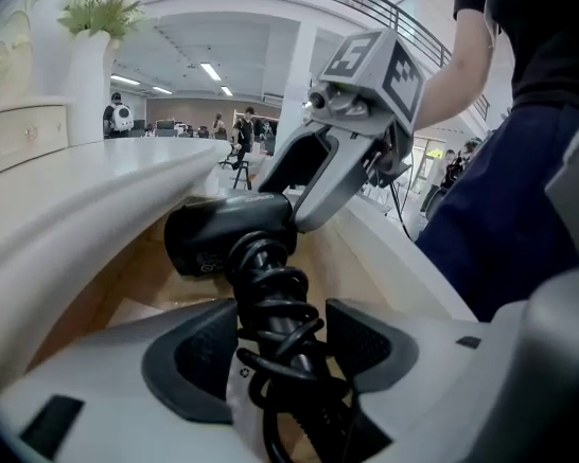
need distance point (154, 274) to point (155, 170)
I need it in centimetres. Approximately 14.2 cm
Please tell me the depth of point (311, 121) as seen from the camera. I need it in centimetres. Approximately 15.4 cm
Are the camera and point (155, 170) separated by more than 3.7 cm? Yep
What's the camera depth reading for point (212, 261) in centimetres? Approximately 12.4 cm
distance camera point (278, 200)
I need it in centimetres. Approximately 13.0 cm
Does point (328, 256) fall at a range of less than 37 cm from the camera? Yep
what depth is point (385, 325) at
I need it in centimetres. Approximately 6.9 cm
